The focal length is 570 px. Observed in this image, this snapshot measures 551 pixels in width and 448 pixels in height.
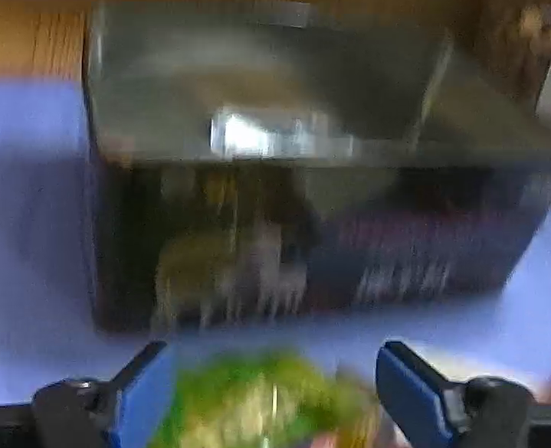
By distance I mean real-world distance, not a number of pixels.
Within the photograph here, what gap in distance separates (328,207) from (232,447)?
0.08 m

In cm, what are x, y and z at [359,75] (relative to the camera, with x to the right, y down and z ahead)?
(4.7, -8.3, 30.8)

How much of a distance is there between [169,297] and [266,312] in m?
0.04

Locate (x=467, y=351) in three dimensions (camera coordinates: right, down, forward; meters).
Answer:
(0.083, 0.056, 0.234)

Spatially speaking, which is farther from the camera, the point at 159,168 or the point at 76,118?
the point at 76,118

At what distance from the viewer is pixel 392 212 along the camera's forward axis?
7.91 inches

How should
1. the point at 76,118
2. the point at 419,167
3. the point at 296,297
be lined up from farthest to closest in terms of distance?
the point at 76,118 > the point at 296,297 > the point at 419,167

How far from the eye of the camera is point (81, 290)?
0.21 metres

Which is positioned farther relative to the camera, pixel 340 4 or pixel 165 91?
pixel 340 4

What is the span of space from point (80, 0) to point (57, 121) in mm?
88

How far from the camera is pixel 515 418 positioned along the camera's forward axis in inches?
3.26

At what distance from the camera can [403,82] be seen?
0.32m

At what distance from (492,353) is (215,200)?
14.7 centimetres

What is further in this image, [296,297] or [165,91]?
[165,91]

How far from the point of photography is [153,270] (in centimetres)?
18.4

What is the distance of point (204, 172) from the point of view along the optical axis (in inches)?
6.48

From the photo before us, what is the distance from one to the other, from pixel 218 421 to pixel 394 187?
97mm

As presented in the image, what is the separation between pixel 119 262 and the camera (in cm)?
17.8

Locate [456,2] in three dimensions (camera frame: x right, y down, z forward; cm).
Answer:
(12.7, -15.5, 36.5)

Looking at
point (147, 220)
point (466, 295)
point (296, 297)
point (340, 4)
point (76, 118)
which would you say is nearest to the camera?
point (147, 220)

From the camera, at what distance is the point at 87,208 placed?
0.623ft

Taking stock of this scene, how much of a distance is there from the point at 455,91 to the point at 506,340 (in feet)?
0.46

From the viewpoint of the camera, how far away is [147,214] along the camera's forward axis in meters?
0.17
